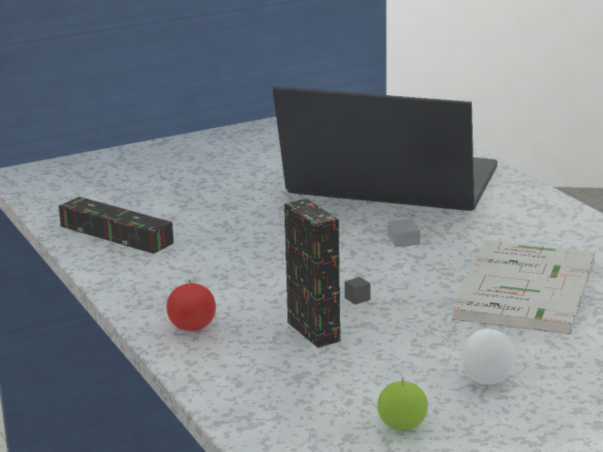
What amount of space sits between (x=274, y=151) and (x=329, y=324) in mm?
760

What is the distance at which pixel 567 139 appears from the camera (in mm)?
4751

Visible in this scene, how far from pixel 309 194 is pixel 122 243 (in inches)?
13.79

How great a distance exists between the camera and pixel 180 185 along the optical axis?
241.6cm

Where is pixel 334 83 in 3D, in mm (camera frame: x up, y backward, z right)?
(285, -2777, 67)

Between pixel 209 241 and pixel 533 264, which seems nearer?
pixel 533 264

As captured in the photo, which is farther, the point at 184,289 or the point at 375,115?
the point at 375,115

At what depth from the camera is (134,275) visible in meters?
2.083

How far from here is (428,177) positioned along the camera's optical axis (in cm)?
226.2

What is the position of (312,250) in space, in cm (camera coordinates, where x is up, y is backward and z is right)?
(-3.1, -181.1, 1.4)

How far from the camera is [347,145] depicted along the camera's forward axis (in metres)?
2.271

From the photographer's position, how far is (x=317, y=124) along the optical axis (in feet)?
7.424

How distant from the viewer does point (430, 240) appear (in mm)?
2175

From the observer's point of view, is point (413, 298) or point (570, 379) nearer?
point (570, 379)

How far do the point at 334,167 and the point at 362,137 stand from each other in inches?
3.32

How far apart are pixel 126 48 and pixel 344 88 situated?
0.477 meters

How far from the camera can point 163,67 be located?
8.504ft
